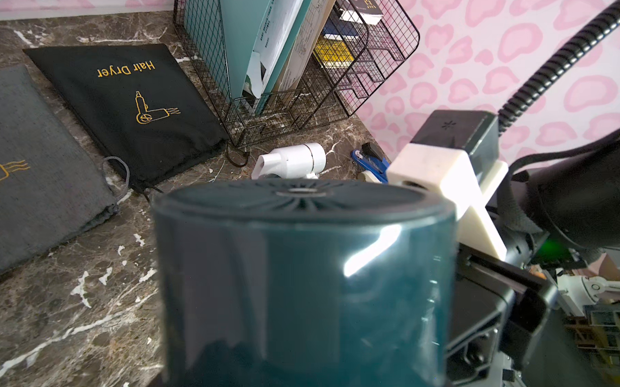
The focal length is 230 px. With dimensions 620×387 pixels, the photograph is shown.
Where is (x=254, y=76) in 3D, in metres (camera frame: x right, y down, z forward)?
(-0.100, -0.195, 0.405)

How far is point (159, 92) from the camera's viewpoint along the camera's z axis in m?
0.408

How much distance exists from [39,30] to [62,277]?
377mm

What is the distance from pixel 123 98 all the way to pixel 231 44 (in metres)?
0.200

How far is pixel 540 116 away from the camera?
0.577 meters

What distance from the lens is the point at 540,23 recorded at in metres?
0.508

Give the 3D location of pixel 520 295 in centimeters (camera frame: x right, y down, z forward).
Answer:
(11.4, 5.2, 13.1)

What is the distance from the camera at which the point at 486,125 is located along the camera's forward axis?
0.109 meters

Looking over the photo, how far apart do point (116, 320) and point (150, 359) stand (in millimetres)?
65

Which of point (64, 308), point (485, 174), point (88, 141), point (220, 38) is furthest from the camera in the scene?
point (220, 38)

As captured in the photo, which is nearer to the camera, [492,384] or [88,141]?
[492,384]

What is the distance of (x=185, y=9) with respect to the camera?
1.487 ft

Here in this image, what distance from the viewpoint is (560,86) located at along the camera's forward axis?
0.536m

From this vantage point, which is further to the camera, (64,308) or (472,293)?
(64,308)

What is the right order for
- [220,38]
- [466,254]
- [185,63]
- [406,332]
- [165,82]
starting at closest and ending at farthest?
1. [406,332]
2. [466,254]
3. [220,38]
4. [165,82]
5. [185,63]

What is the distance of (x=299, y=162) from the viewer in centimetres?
46.3

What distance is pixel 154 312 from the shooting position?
0.307 m

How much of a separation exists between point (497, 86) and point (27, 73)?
0.911 m

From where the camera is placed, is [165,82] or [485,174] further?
[165,82]

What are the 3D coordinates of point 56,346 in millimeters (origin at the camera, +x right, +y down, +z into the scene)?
(-294, 166, 248)

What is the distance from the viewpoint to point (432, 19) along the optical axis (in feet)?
1.960

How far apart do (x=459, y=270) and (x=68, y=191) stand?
446 mm

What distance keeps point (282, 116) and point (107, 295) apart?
460 millimetres
